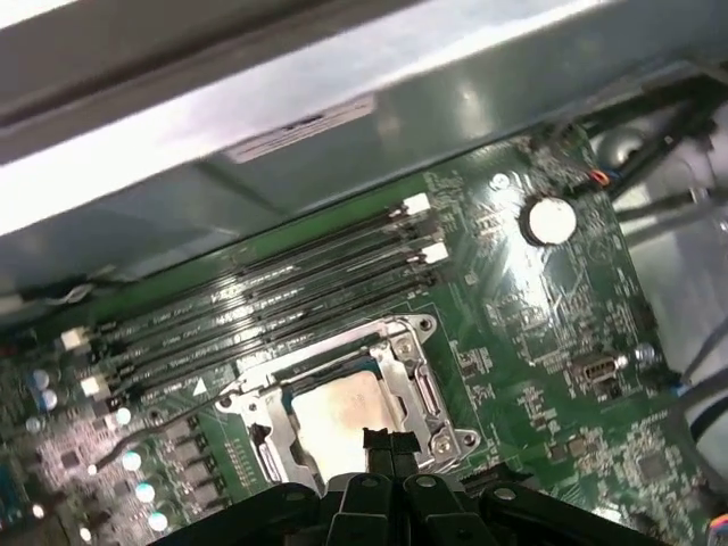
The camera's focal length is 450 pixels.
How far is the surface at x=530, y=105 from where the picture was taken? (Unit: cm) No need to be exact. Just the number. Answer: 16
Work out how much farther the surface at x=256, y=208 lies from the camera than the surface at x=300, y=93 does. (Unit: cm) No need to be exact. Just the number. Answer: 10
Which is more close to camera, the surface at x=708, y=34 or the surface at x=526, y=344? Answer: surface at x=708, y=34
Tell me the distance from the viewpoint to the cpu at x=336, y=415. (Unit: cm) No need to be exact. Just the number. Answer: 19
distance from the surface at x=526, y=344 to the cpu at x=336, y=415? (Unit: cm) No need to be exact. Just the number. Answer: 9
